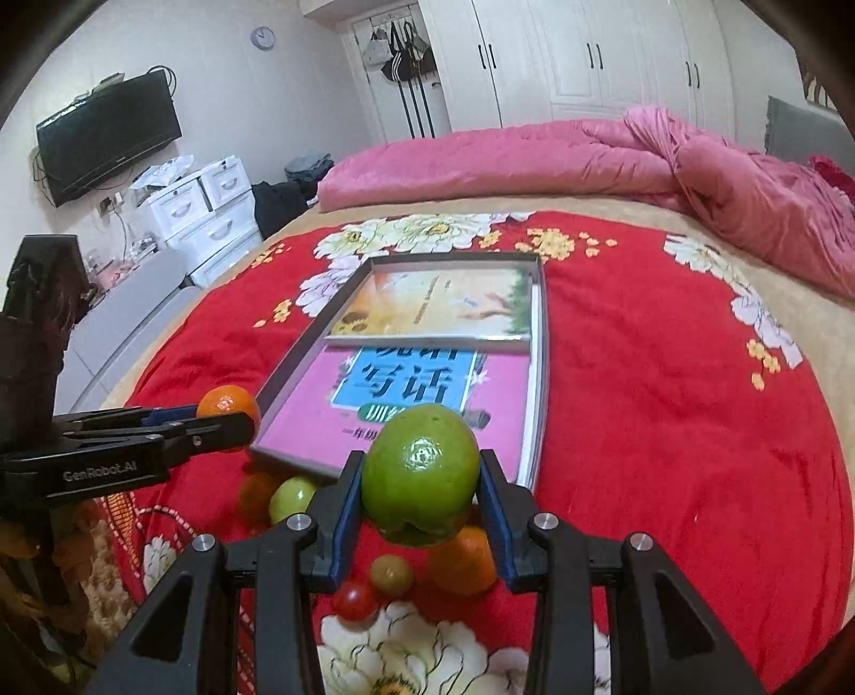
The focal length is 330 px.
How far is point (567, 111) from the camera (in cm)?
166.4
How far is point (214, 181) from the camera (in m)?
1.070
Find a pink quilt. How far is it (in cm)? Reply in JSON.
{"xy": [642, 162], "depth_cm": 48.4}
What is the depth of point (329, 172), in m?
0.788
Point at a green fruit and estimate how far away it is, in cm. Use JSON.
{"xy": [422, 462], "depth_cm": 8.9}
